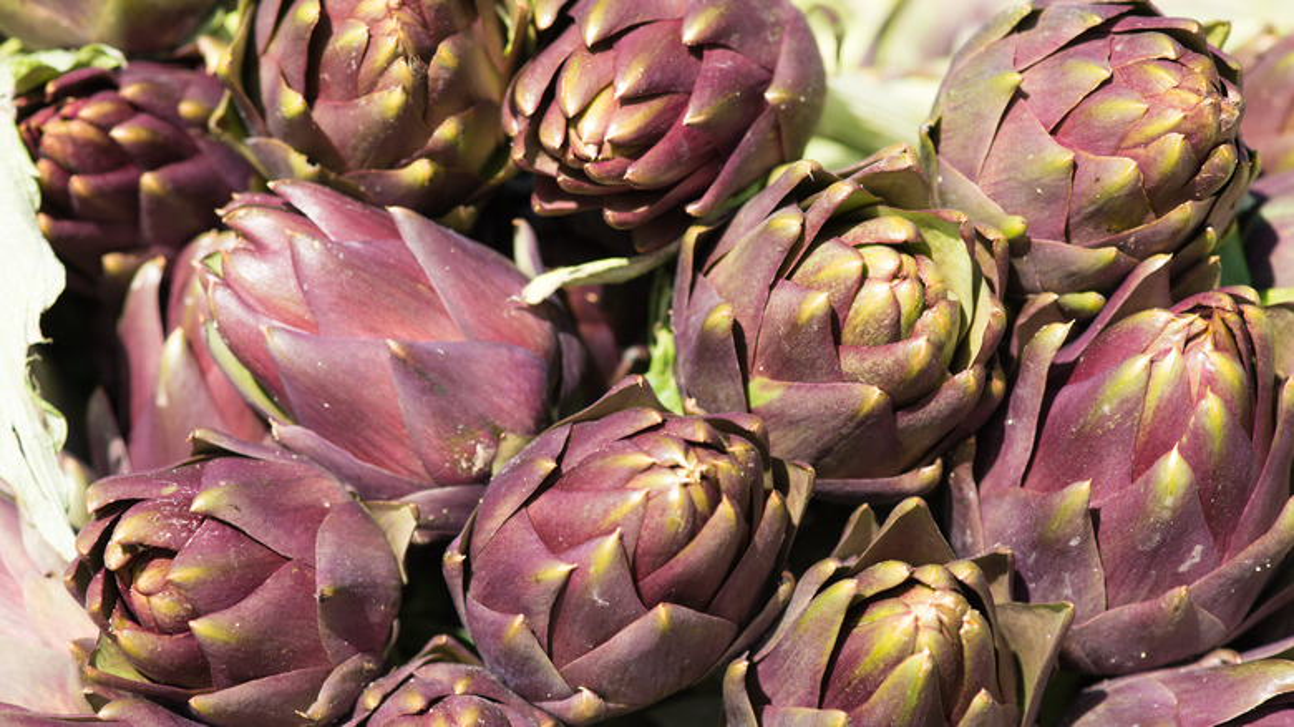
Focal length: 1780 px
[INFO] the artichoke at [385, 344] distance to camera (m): 0.401
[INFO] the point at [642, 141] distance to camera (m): 0.409
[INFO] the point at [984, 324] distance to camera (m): 0.398
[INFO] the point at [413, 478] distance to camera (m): 0.413
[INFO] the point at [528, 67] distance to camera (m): 0.422
